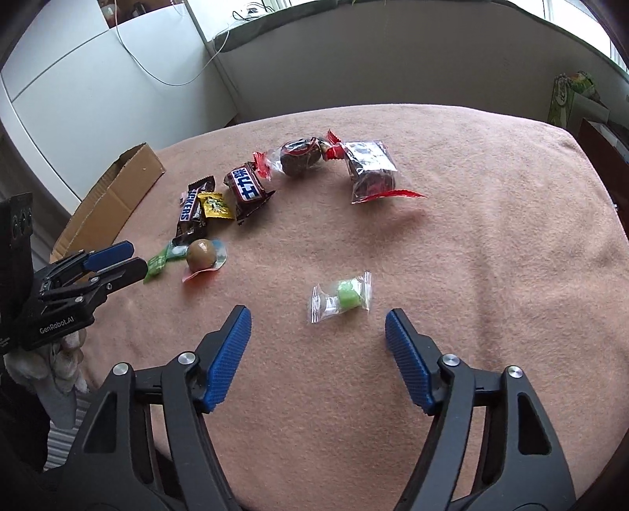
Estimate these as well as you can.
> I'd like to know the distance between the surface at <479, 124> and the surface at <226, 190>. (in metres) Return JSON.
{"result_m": 0.294}
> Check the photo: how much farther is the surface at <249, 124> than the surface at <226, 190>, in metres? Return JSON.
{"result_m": 0.090}
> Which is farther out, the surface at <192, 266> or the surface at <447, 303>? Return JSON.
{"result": "surface at <192, 266>"}
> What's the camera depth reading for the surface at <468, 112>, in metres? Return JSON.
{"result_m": 0.218}
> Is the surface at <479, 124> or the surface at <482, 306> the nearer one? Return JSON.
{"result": "surface at <482, 306>"}
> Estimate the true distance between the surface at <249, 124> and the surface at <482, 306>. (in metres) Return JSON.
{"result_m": 0.371}
